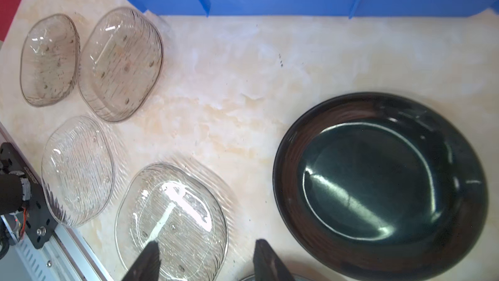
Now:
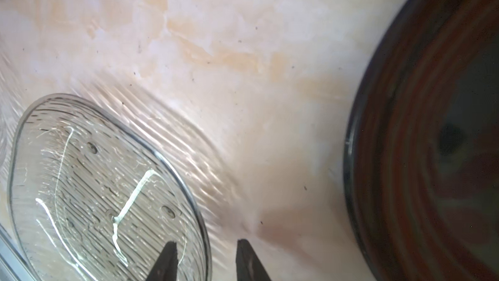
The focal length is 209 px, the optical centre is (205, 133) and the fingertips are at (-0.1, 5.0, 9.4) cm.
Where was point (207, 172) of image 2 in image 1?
[224, 197]
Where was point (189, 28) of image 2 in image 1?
[217, 137]
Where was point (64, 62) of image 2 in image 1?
[156, 147]
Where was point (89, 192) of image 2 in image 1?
[161, 213]
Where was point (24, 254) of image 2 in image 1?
[100, 264]
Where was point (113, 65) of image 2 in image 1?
[182, 149]
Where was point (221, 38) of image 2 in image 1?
[230, 142]
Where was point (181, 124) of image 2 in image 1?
[213, 176]
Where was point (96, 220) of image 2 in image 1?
[162, 230]
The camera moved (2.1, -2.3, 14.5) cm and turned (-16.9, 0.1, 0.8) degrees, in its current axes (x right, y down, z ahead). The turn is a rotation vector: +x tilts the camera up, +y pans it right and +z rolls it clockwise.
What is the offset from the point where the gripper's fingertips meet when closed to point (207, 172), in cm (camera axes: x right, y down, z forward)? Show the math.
Same point in image 1: (224, 197)
Lens distortion: small, but non-square pixels can throw off triangulation
Depth by eye ≈ 10.8 cm
Right of the camera = (x - centre x) * depth / focal length = (207 - 205) * 10.8 / 209 = 0.1 cm
Down from the camera = (y - centre y) * depth / focal length = (172 - 133) * 10.8 / 209 = 2.0 cm
From the fingertips = (right, down, depth) - fingertips = (0.1, 2.0, 10.8) - (-0.1, 5.0, 9.4) = (0.2, -3.0, 1.4) cm
Would the fingertips close on that exact spot? no
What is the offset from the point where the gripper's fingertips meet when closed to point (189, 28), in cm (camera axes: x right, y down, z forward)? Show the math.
Same point in image 1: (217, 137)
Lens distortion: small, but non-square pixels can throw off triangulation
Depth by eye ≈ 9.8 cm
Right of the camera ≈ -0.8 cm
Down from the camera ≈ -4.6 cm
From the fingertips = (right, down, depth) - fingertips = (-0.8, -4.6, 9.8) - (-0.1, 5.0, 9.4) = (-0.7, -9.6, 0.4) cm
Would the fingertips close on that exact spot? no
